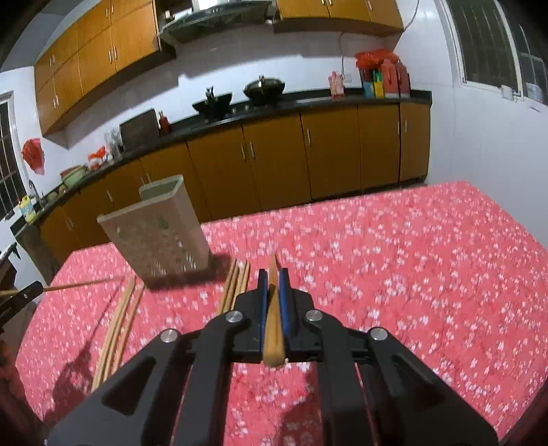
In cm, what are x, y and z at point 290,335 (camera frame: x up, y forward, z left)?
(-4.0, 6.9, -0.6)

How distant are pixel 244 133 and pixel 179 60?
1.07 meters

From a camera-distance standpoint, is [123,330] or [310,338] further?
[123,330]

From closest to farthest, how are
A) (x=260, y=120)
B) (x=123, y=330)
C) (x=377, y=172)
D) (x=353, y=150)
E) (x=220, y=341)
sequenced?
(x=220, y=341) → (x=123, y=330) → (x=260, y=120) → (x=353, y=150) → (x=377, y=172)

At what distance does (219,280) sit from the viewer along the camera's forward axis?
0.29 metres

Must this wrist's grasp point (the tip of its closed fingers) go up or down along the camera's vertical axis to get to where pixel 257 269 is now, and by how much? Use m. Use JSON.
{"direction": "down", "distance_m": 0.029}

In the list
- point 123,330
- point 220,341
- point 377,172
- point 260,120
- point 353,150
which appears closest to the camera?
point 220,341

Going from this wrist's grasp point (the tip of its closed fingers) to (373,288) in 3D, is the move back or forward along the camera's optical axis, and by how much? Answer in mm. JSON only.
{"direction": "forward", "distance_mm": 100}

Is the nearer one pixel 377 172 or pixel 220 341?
pixel 220 341

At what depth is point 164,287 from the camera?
0.29 metres

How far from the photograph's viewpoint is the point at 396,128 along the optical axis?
1.28m

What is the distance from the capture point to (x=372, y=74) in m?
1.40

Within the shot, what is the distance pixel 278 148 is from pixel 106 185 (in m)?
1.36

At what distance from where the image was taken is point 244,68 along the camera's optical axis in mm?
1426

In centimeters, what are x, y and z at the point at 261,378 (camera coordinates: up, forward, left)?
(-15.0, 16.5, 1.1)

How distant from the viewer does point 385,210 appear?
357mm

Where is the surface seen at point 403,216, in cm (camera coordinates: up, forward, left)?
(1.4, 33.2, -23.7)

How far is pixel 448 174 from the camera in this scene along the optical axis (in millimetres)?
1249

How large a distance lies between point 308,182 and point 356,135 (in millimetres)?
489

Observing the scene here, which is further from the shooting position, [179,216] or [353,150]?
[353,150]

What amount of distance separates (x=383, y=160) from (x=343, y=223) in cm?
138.5

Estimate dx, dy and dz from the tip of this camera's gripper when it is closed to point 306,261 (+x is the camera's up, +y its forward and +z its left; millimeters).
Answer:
(-16, 163, -46)

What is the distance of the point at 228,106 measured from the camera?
1.35 meters

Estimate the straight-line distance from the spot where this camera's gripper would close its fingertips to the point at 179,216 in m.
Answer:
0.16

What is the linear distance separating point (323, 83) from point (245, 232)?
1798mm

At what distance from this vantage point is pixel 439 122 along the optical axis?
114.9 centimetres

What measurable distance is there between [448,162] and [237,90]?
1873mm
